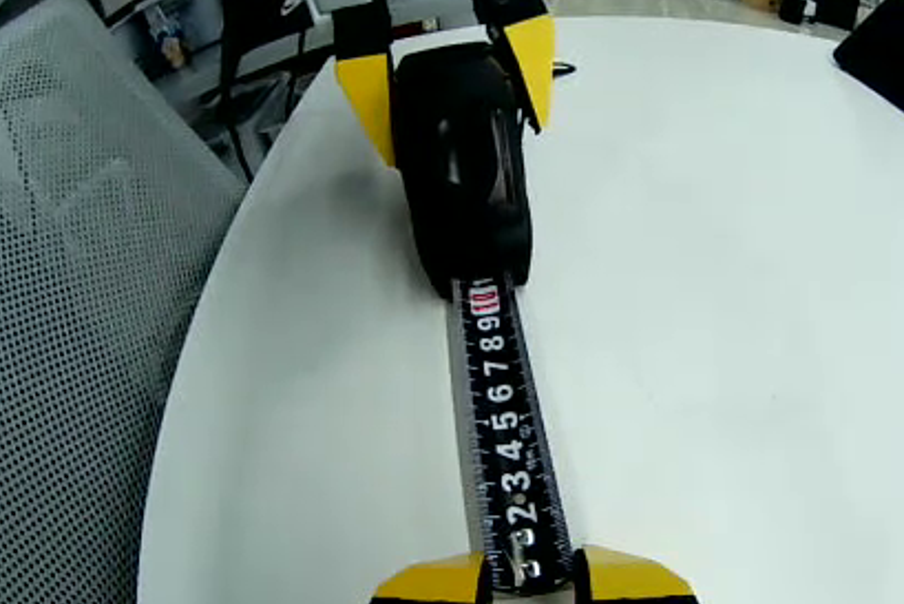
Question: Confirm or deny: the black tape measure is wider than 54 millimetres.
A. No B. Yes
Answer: A.

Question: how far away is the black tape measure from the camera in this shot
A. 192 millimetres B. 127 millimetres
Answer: B.

